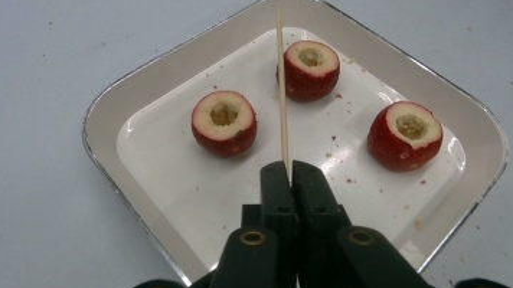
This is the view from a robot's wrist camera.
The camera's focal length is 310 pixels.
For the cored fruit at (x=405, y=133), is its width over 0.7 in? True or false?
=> true
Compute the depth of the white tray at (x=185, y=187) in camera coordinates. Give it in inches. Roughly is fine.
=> 6 in
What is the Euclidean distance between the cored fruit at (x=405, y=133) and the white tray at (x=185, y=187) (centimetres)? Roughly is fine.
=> 10 cm
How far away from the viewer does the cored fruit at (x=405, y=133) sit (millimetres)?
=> 136 mm
